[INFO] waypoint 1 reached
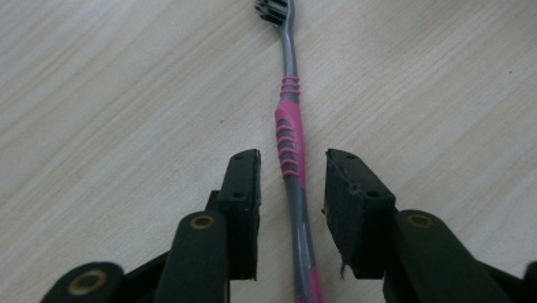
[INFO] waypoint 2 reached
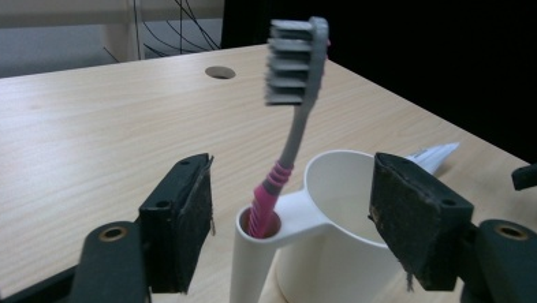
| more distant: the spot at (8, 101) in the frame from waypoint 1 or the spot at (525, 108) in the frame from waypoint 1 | The spot at (8, 101) in the frame from waypoint 1 |
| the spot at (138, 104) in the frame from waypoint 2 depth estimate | 37.4 cm |
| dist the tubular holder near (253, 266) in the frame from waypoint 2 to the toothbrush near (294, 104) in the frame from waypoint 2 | 8.2 cm |
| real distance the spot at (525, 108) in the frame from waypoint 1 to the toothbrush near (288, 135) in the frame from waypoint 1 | 10.4 cm |
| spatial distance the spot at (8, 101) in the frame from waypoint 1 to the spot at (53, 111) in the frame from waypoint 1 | 2.9 cm |
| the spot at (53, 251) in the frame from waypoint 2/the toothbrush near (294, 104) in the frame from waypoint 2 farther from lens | The spot at (53, 251) in the frame from waypoint 2 |
